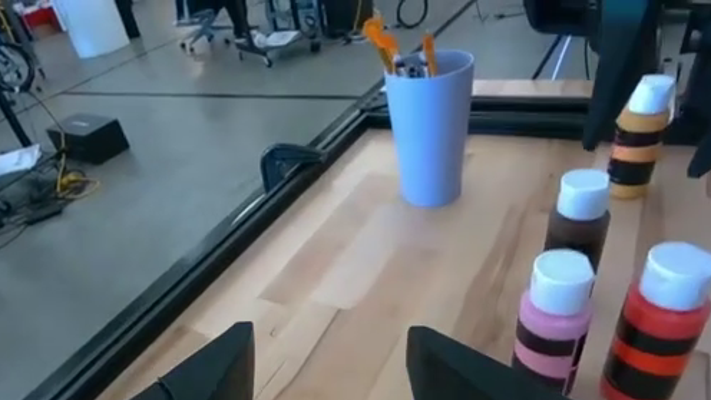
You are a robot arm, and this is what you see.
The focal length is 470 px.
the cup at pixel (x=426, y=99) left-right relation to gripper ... right
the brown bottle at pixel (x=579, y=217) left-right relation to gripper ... right
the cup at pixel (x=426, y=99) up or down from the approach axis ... up
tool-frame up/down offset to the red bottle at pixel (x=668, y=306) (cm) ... 3.8 down
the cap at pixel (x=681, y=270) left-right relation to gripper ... right
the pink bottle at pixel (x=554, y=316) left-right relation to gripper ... right
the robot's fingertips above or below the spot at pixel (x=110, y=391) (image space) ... above
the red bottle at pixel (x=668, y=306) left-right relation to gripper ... right
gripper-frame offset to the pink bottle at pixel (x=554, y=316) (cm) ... 12.1 to the right, 4.8 down, 11.0 forward
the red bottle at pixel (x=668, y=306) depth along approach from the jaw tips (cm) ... 10.1
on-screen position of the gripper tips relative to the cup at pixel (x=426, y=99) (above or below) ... below
